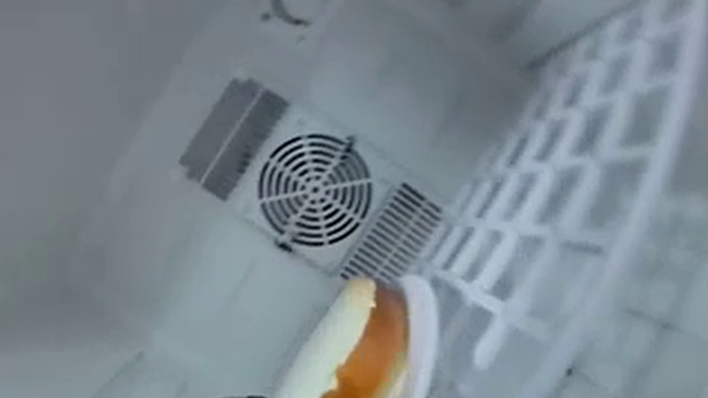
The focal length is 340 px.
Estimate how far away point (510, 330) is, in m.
0.11
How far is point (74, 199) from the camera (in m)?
0.20
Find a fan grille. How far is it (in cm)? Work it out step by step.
Location: (312, 183)
Edges: (297, 136), (333, 244)
Span in the image = √((333 - 297)² + (244 - 136)²) = 114 px
Real span ≈ 8.1 cm
Distance = focal length × real span / span in the image = 340 × 8.1 / 114 = 24.2 cm
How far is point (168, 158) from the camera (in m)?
0.23
